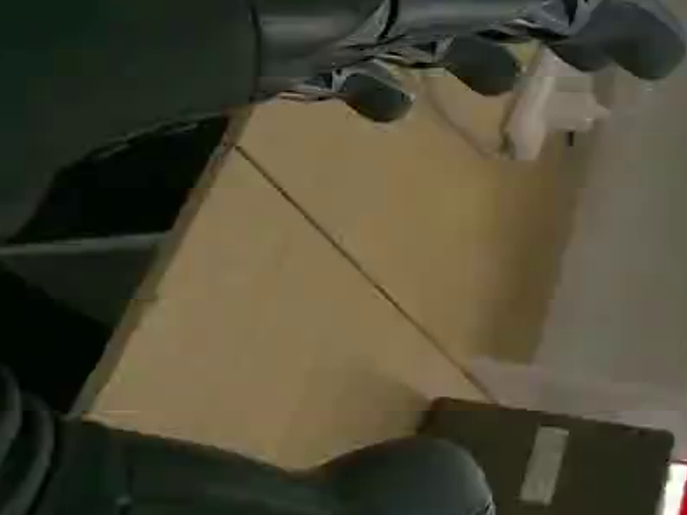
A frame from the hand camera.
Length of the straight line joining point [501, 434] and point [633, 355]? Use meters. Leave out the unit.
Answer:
0.185
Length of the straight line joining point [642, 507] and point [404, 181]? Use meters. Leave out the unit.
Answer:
0.299
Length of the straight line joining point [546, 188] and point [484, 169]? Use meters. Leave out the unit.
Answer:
0.113
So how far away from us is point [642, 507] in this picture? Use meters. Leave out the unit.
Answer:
0.493
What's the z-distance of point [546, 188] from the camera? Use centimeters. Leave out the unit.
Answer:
74.1
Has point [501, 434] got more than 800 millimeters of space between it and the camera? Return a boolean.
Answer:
false
